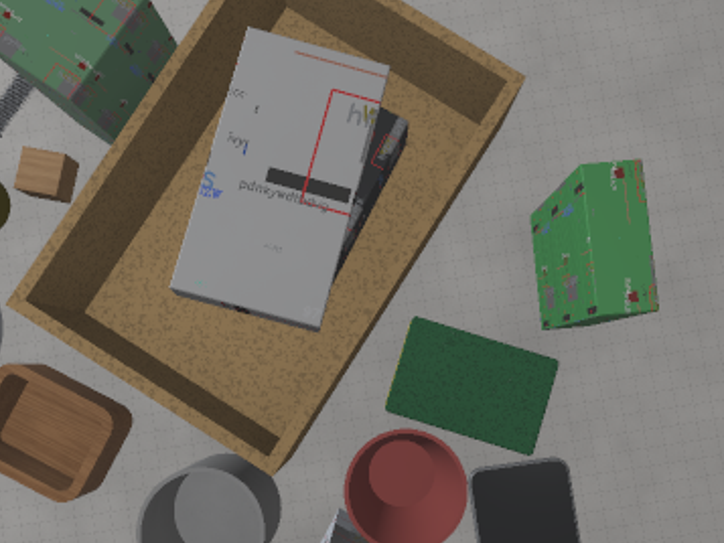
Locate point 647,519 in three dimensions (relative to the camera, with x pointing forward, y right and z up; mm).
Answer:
(667, 213, -185)

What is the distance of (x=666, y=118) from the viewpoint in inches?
27.57

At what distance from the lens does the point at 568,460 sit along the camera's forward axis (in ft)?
2.21

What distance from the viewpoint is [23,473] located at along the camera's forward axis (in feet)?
2.06

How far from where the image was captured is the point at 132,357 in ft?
2.02

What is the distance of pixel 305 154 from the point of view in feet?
1.93

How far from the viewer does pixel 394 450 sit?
26.45 inches

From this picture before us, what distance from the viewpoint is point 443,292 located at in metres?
0.69

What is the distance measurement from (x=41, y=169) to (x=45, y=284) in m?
0.12

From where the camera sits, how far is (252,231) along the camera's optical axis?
0.58 m

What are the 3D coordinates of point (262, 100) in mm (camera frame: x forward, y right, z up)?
(594, -64, 111)
